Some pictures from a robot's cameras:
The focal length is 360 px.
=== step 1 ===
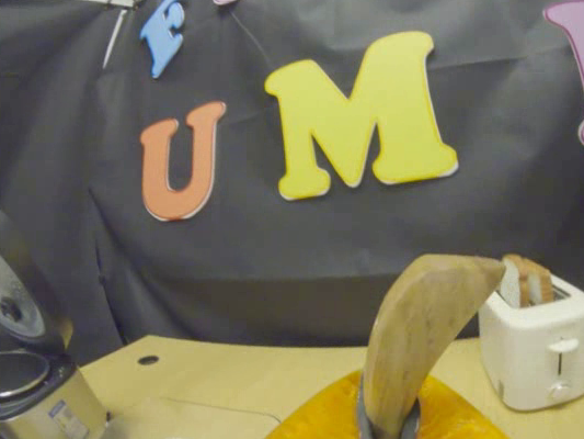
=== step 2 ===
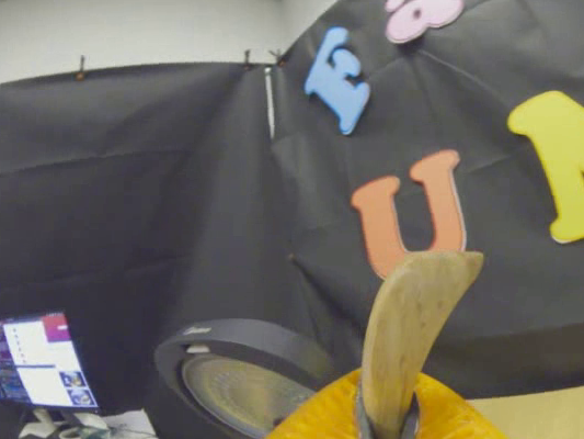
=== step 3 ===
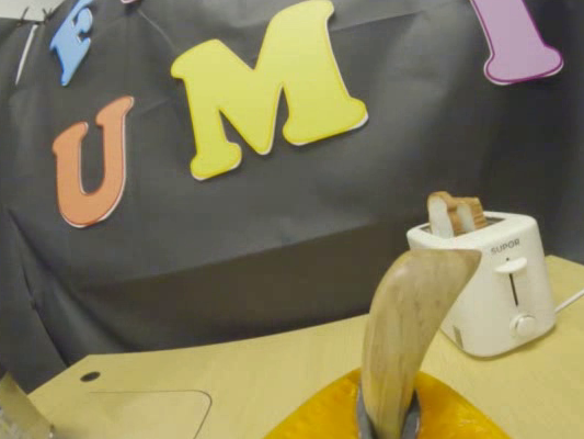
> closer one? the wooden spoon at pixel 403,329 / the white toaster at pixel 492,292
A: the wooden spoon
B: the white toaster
A
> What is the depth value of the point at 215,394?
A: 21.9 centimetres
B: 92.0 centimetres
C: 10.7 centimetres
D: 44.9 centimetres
D
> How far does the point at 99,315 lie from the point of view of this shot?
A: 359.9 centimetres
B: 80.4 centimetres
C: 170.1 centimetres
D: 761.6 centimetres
B
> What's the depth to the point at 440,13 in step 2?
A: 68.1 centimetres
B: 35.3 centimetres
A
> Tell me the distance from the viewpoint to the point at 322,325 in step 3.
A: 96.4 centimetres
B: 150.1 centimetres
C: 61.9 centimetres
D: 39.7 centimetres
C
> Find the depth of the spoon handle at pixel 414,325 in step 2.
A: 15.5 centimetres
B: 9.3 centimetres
B
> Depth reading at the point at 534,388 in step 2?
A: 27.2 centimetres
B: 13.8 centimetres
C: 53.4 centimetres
C
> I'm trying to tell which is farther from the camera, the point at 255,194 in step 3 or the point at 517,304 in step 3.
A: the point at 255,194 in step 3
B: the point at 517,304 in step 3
A
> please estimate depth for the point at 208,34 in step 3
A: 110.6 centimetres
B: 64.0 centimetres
B
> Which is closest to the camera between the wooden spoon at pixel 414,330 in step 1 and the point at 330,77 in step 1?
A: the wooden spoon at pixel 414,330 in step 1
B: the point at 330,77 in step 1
A
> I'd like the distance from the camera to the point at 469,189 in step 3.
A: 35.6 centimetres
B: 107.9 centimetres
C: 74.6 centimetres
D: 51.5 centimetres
D
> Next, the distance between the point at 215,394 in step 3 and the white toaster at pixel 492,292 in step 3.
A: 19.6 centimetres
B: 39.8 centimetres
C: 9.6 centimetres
B
